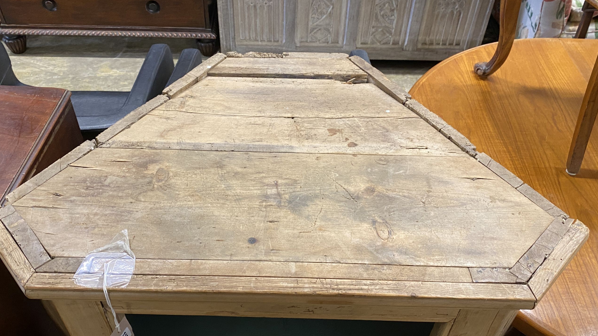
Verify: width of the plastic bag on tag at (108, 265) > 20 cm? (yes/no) no
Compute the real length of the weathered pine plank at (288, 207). 74.9 cm
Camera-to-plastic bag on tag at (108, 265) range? 77.2 cm
